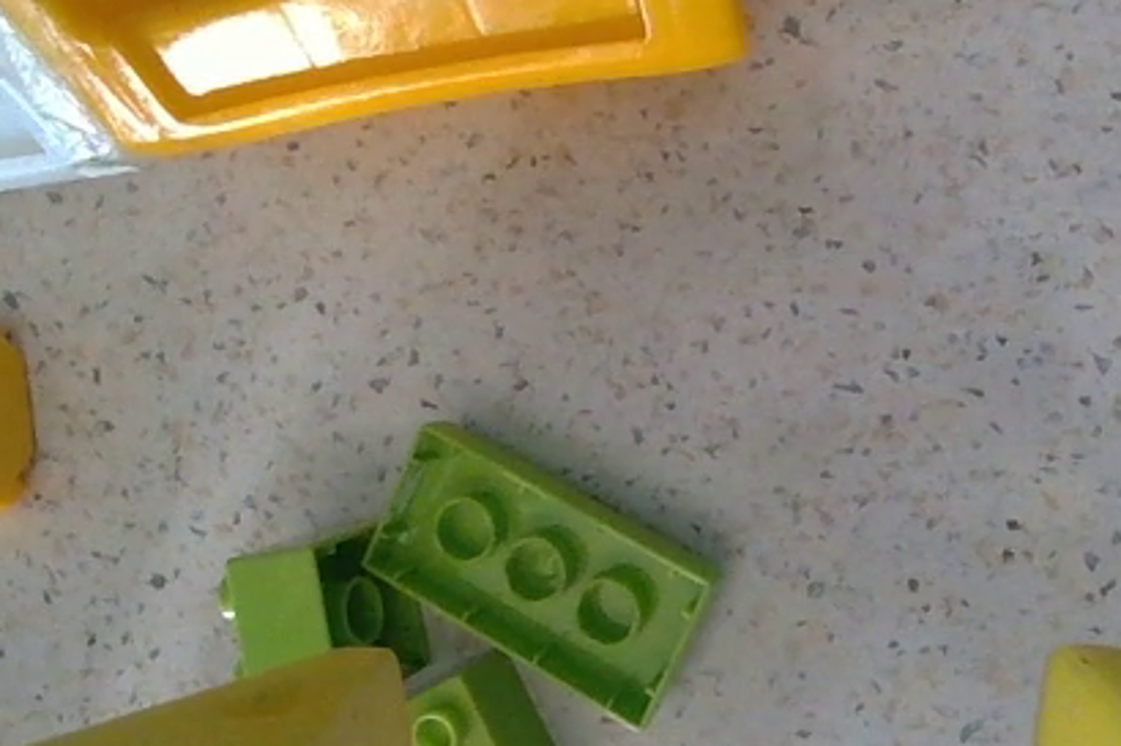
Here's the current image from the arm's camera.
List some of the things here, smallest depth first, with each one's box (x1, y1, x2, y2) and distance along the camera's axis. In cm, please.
1. green toy brick: [221, 525, 429, 675], 19.2 cm
2. green toy brick: [364, 424, 719, 727], 20.2 cm

